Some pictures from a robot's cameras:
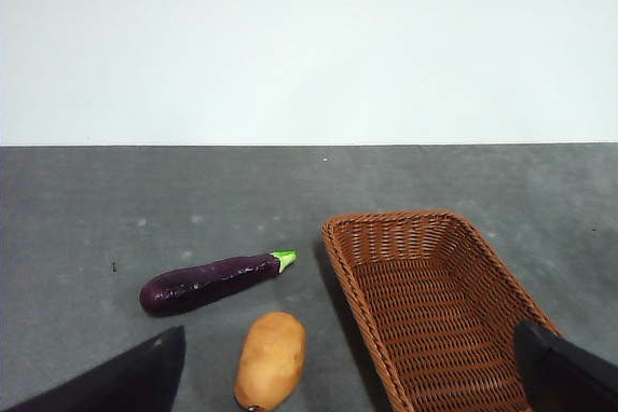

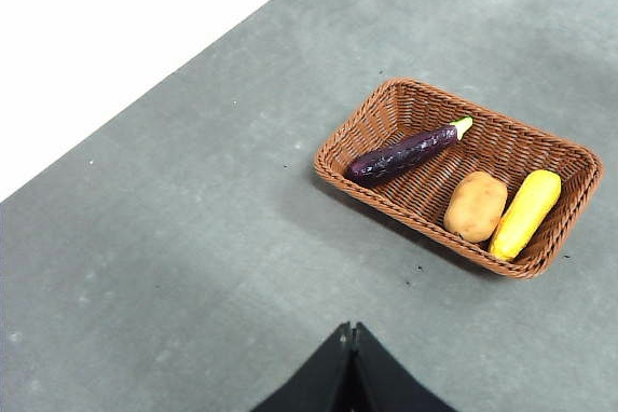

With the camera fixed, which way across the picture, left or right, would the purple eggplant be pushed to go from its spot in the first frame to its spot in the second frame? right
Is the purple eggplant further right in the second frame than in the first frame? yes
